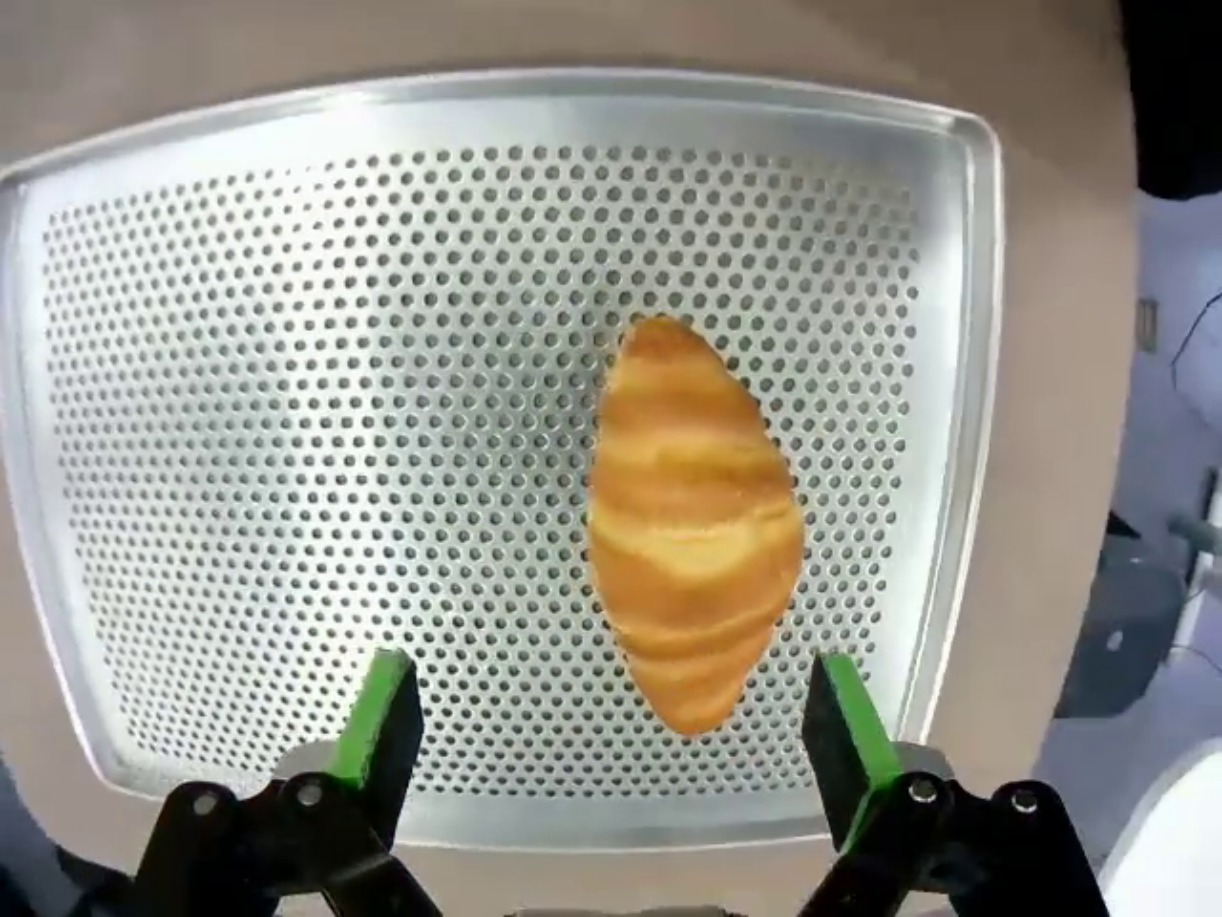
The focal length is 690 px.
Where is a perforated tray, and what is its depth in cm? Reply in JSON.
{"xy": [316, 325], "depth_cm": 22.4}
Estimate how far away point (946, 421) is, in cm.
23.5
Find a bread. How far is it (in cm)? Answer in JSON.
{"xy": [694, 507], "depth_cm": 19.4}
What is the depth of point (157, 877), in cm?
6.7
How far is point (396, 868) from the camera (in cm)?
7.6
